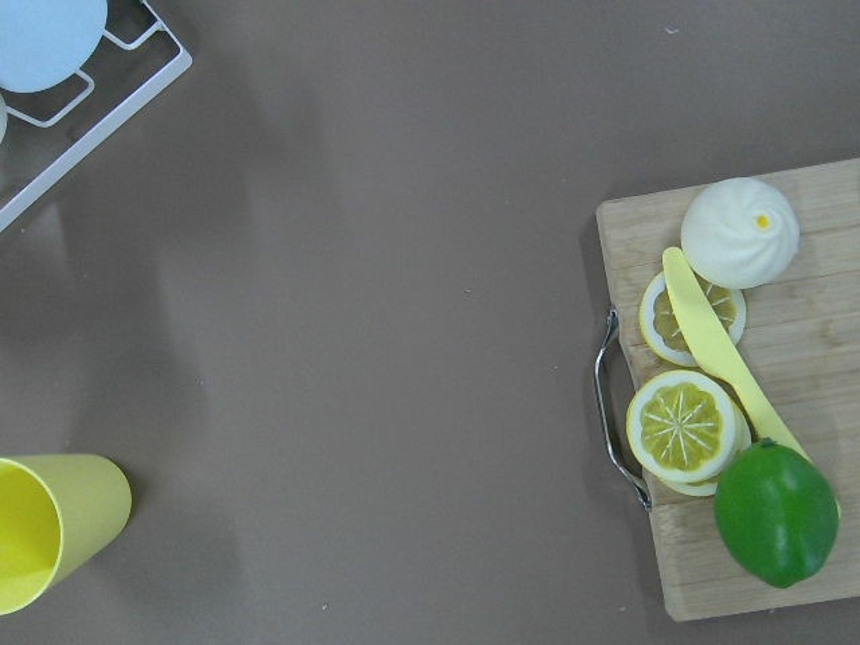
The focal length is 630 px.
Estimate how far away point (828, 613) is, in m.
0.352
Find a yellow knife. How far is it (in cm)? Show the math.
Location: (712, 348)
Edges: (708, 373), (738, 355)
Span in pixels = √((738 - 708)² + (373 - 355)²) = 35 px
Real span ≈ 1.9 cm
Depth = focal length × real span / span in pixels = 630 × 1.9 / 35 = 34.2 cm
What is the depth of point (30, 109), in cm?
39.9
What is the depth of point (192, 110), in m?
0.398
